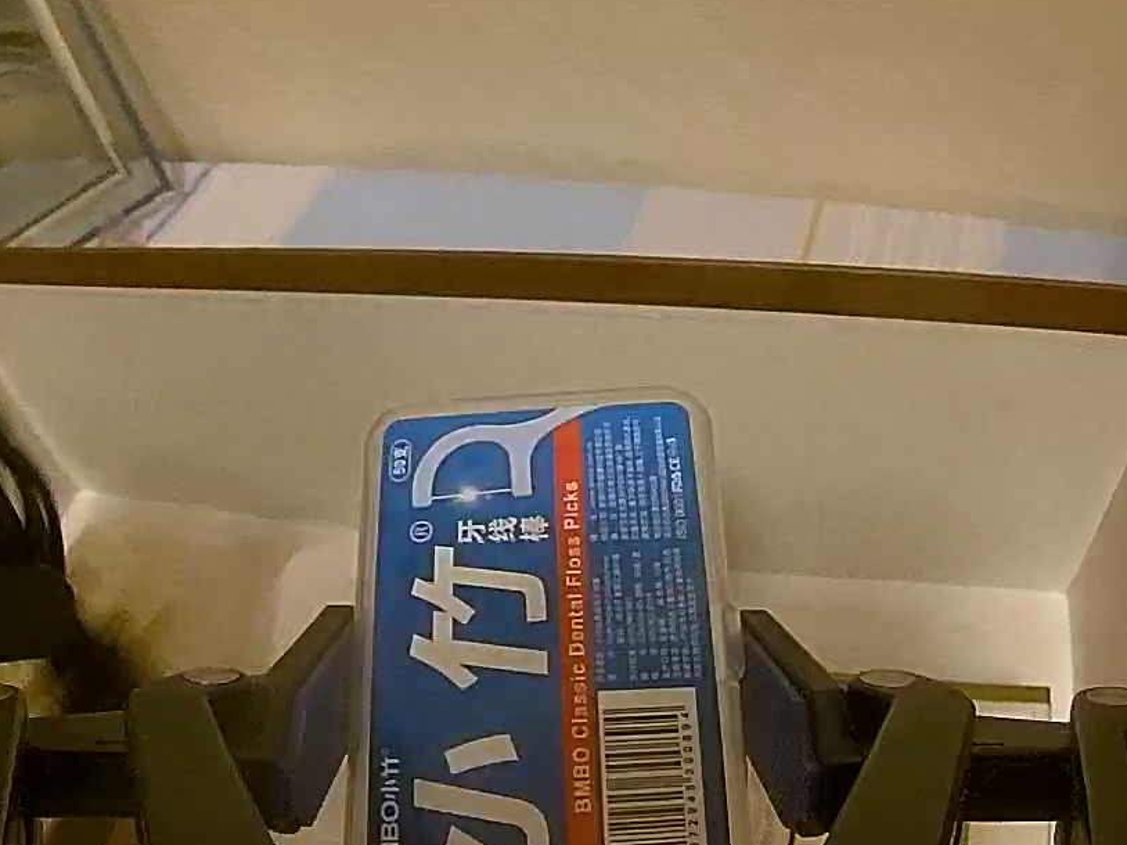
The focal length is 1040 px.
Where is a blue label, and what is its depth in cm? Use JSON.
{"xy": [546, 759], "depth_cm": 11.6}
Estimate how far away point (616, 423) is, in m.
0.141
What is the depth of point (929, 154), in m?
0.379
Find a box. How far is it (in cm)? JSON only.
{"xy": [983, 485], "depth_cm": 23.9}
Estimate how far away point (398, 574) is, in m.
0.130
